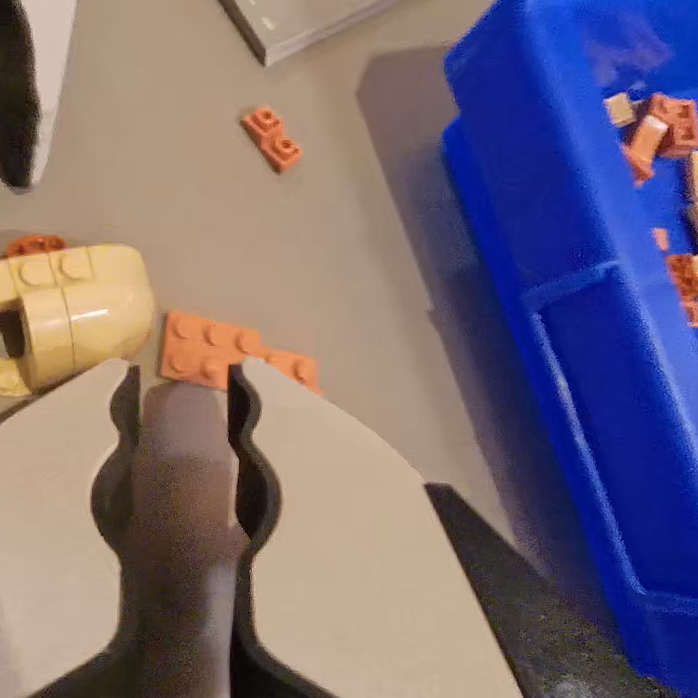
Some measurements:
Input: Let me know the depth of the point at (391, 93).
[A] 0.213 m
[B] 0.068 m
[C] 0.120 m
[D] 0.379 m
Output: [A]
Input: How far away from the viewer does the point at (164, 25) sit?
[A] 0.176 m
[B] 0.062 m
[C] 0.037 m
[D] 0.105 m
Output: [A]
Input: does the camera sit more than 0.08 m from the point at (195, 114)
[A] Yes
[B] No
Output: [A]
